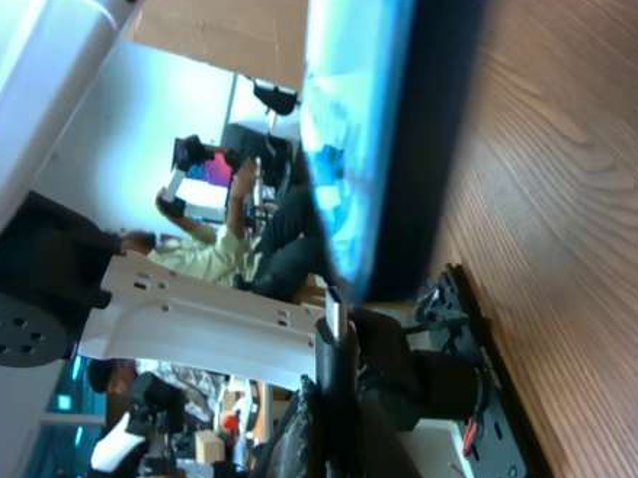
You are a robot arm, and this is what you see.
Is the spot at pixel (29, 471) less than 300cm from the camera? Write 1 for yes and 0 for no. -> 0
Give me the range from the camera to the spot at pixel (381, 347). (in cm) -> The spot at pixel (381, 347) sits about 39.0cm away.
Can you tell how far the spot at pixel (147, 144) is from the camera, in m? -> It's roughly 4.530m from the lens.
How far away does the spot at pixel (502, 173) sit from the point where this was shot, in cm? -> The camera is 50.2cm from the spot at pixel (502, 173).
